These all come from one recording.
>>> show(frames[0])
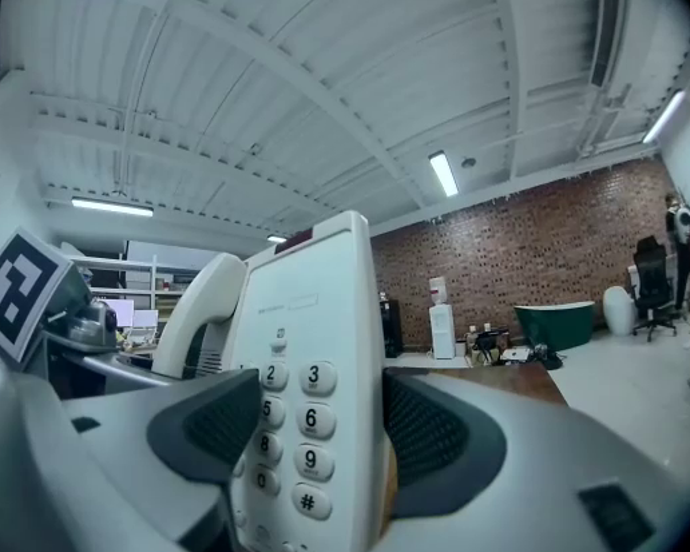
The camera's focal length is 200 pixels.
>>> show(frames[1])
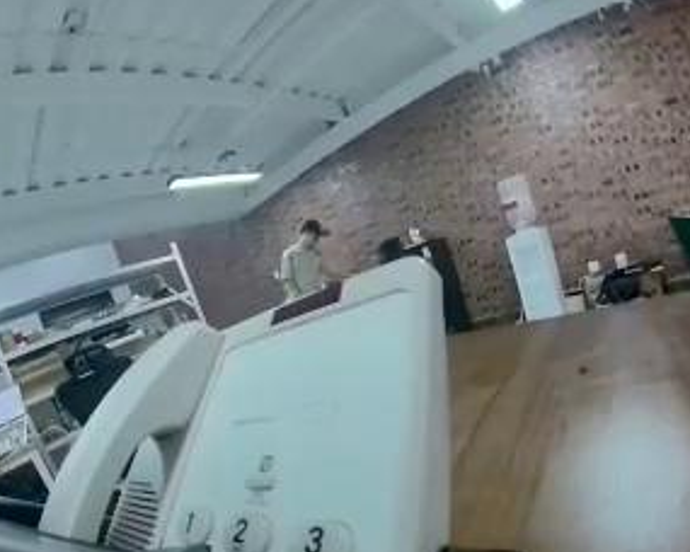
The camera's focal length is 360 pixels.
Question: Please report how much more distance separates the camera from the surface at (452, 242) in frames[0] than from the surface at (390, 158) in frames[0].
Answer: 0.98m

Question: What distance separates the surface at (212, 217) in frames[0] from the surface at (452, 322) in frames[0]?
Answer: 4.49m

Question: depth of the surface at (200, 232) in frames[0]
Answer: 3.24m

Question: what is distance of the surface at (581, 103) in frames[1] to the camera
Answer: 2.71m

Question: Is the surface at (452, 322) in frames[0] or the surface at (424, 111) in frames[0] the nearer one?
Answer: the surface at (424, 111) in frames[0]

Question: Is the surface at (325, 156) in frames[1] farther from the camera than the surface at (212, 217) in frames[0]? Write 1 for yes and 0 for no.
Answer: 1

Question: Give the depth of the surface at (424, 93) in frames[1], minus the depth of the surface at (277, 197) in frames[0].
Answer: 0.83m

